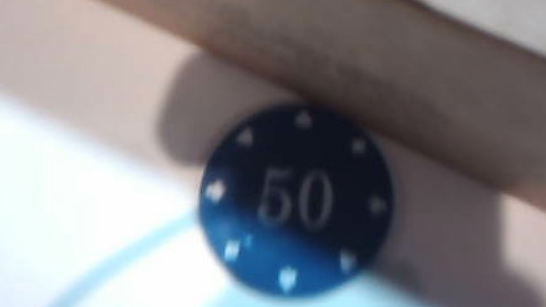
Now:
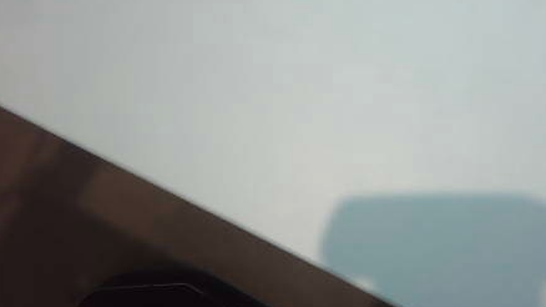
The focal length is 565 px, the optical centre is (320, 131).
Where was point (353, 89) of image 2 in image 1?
out of view
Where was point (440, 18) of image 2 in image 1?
out of view
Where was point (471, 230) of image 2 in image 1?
out of view
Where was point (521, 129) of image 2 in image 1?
out of view
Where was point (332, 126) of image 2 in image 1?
out of view
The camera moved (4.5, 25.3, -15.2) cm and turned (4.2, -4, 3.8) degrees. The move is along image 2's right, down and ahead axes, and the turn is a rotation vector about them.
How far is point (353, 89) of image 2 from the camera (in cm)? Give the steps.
Same point in image 1: out of view, so can't triangulate
Depth ≈ 21.2 cm
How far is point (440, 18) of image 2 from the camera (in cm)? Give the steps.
Same point in image 1: out of view, so can't triangulate
Depth ≈ 21.2 cm
